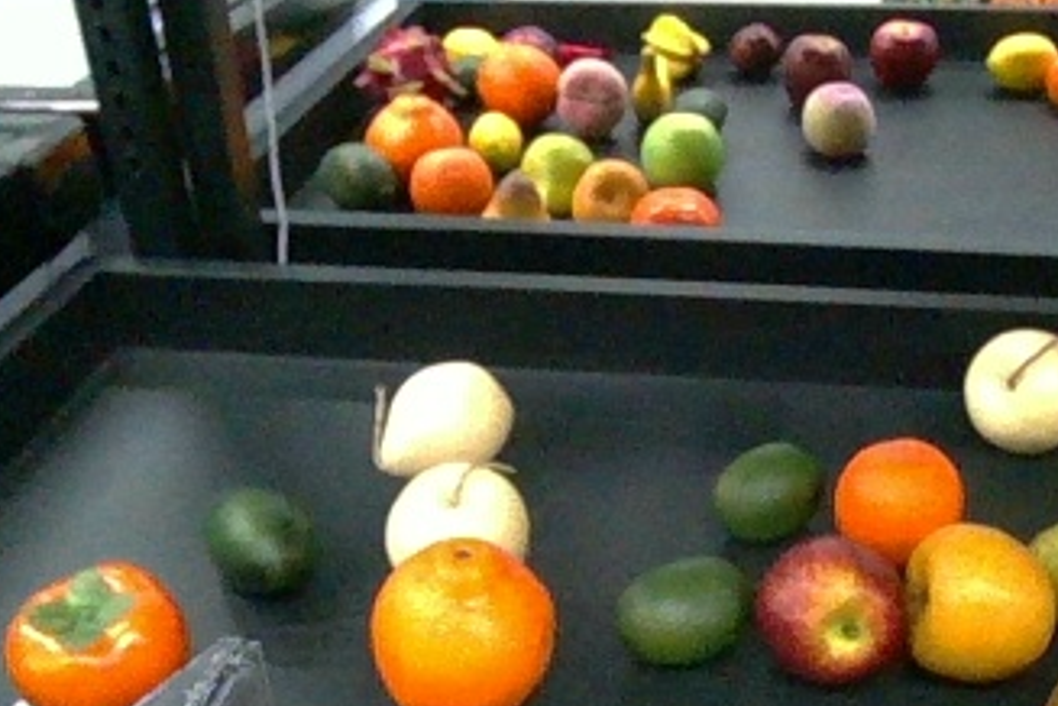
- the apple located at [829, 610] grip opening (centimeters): 8
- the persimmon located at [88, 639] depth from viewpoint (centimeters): 67
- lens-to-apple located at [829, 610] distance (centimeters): 70
